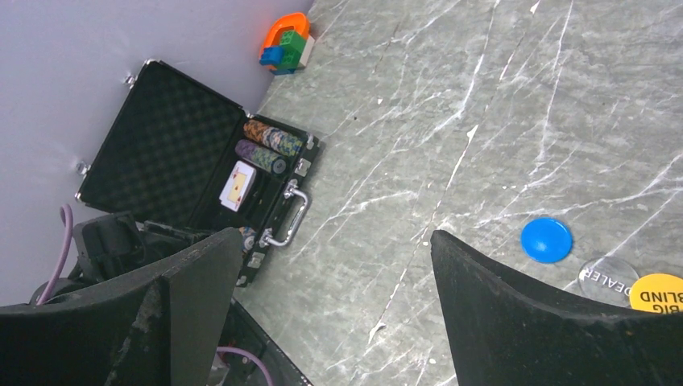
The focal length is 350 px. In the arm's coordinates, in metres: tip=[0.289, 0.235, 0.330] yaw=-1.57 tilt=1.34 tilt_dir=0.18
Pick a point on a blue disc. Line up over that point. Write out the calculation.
Blue disc: at (546, 240)
Going straight down, the gripper lands at: (510, 301)
Error right in the image ≈ 0.048 m
Error up in the image ≈ 0.061 m
Image right, in the arm's axes = (cos(yaw), sin(yaw)) = (cos(-1.57), sin(-1.57)) = (0.001, -1.000)
Image up, in the arm's axes = (-sin(yaw), cos(yaw)) = (1.000, 0.001)
Move = error right × image right + error up × image up = 0.048 × (0.001, -1.000) + 0.061 × (1.000, 0.001) = (0.061, -0.048) m
Goal = tip + move = (0.289, 0.235) + (0.061, -0.048) = (0.350, 0.187) m
Distance to move = √(0.061² + (-0.048)²) = 0.078 m
Lined up before moving (within 0.02 m)? 0.078 ≥ 0.02, so no
